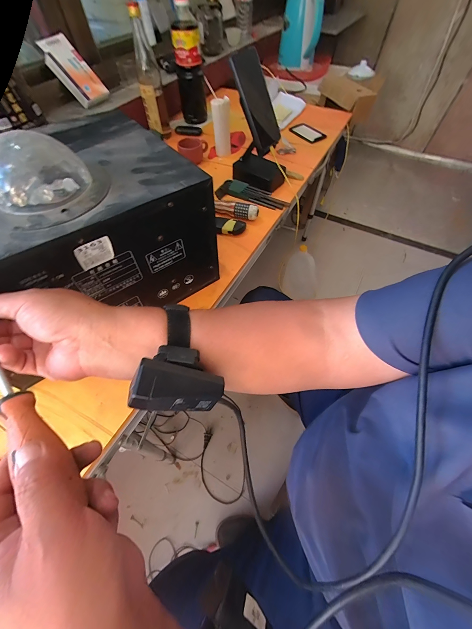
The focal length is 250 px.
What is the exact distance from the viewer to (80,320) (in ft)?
0.68

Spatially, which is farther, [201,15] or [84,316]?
[201,15]

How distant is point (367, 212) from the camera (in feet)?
4.73

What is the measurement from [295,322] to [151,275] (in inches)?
8.75

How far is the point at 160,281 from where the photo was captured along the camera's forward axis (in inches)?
14.79

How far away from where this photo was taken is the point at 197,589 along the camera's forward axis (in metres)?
0.35

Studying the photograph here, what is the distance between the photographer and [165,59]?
793 mm

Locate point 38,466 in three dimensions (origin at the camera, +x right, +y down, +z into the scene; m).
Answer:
(-0.126, 0.096, 0.158)

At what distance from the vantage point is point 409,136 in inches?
58.49

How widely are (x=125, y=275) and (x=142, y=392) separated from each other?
20.3cm

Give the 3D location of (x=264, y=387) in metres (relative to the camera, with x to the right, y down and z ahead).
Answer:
(0.028, 0.073, 0.245)

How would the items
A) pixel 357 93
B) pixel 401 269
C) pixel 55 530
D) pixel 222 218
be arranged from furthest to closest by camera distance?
pixel 401 269
pixel 357 93
pixel 222 218
pixel 55 530

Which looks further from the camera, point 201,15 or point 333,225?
point 333,225

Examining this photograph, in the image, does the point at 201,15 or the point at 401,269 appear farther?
the point at 401,269

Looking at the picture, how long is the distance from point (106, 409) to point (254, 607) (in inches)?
10.20

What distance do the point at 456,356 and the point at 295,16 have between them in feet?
4.96

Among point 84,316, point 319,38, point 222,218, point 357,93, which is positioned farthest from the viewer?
point 319,38

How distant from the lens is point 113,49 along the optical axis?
72.4cm

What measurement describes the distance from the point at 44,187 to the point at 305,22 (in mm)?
1381

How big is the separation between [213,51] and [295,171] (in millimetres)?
691

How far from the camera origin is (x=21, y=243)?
0.775 feet

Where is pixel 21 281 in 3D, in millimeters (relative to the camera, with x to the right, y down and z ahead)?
(-219, -34, 253)

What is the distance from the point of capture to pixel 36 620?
0.12 m
